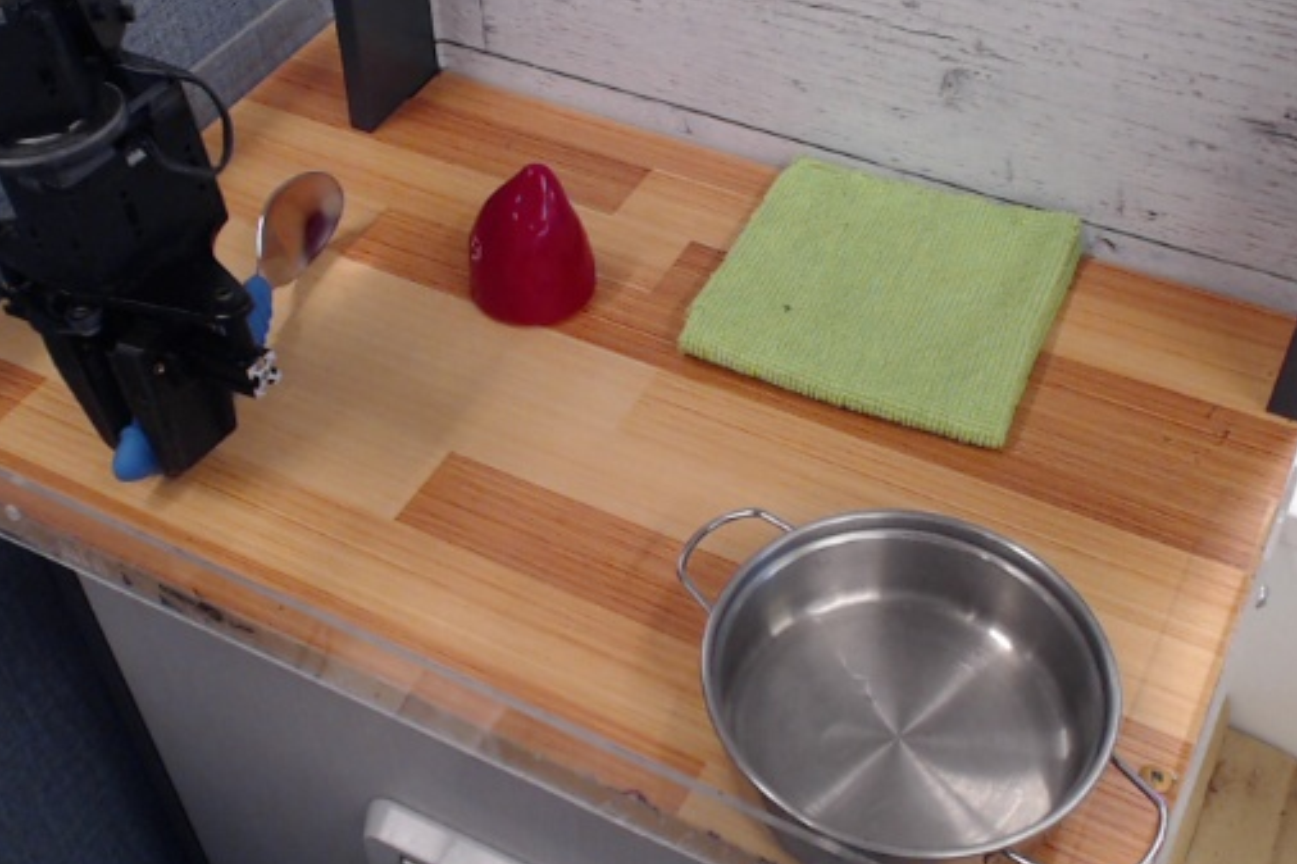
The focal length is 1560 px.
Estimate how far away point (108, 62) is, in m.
0.397
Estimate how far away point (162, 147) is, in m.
0.420
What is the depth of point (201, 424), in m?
0.457
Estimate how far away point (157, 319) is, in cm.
42.5
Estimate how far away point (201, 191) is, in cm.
43.6
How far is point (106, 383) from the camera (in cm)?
45.5
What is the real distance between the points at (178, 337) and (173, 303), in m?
0.020
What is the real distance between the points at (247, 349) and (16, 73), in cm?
8.9
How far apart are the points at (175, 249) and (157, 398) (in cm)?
4.1
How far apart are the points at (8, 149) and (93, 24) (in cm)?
3.9
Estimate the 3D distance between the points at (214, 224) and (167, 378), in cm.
4.6
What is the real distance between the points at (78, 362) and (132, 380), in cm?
2.5
